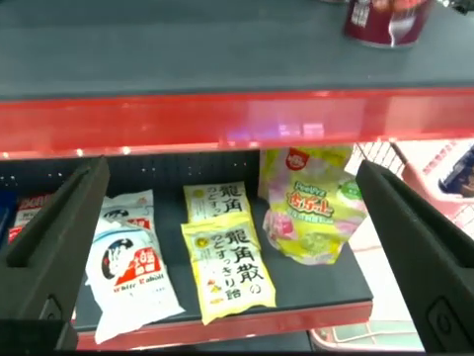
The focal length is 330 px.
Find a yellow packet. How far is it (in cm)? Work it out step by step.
Pixel: (234, 285)
Endpoints: (194, 274), (261, 258)
Apparent size = sqrt((261 - 194)**2 + (274 - 258)**2) = 69 px
True size ~ 12.0 cm
Depth = focal length * true size / apparent size = 330 * 12.0 / 69 = 57.4 cm
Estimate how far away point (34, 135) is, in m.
0.22
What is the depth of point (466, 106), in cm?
23.7
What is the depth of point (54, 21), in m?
0.32
